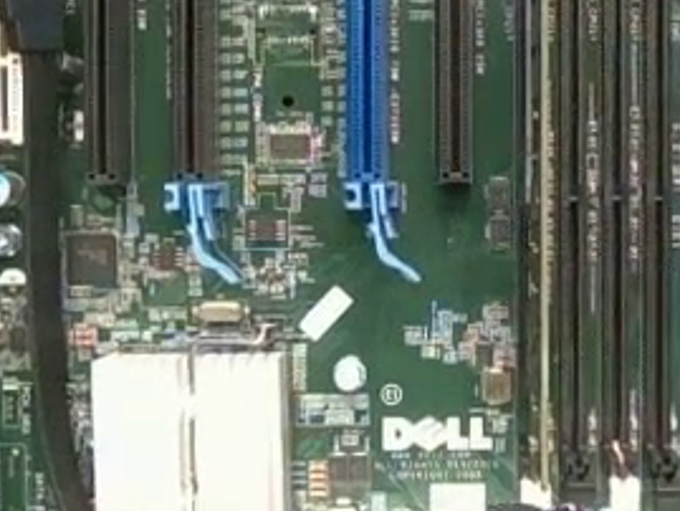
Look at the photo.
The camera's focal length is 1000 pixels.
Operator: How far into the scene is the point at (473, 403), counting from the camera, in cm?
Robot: 24.0
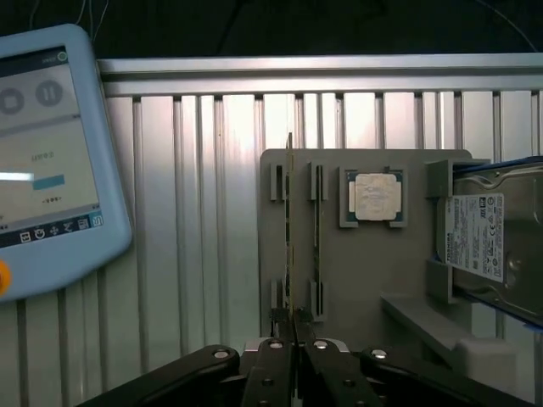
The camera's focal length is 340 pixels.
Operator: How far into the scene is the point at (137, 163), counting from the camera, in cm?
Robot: 32.7
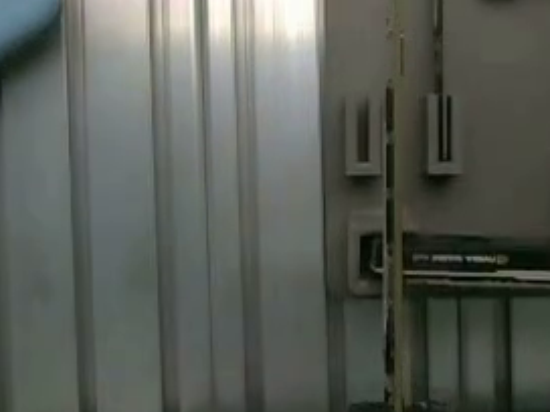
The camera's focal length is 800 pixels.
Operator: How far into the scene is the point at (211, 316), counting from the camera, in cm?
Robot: 38.4
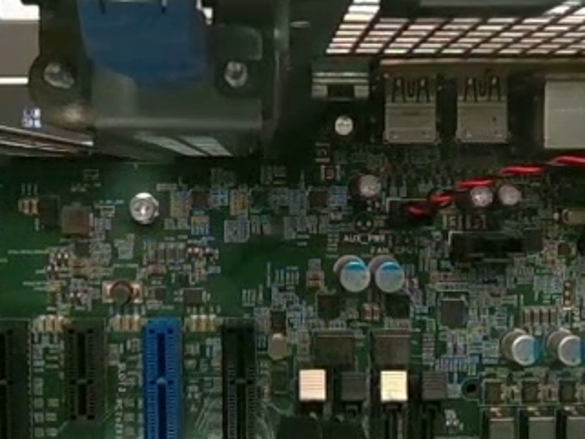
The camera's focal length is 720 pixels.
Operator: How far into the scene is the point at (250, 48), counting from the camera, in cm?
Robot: 8.2
